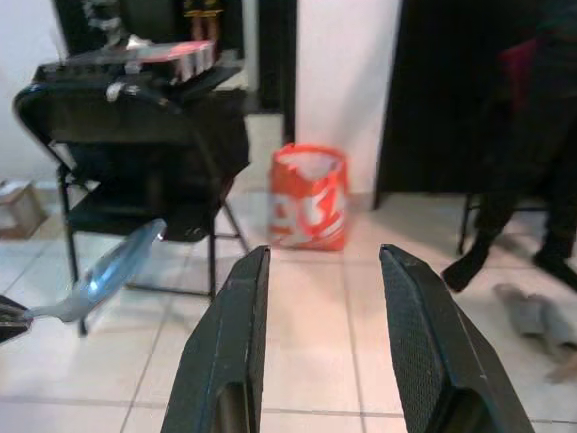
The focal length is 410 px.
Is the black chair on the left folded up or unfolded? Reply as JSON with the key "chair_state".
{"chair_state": "unfolded"}
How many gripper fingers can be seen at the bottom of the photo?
Two fingers
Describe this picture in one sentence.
Two dark gripper fingers point into a room with a white tiled floor, where a black chair with items on top stands on the left, a red-orange and white bag sits by the wall, and a person in dark clothes is partly visible on the right.
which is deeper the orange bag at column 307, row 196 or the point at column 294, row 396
The orange bag at column 307, row 196
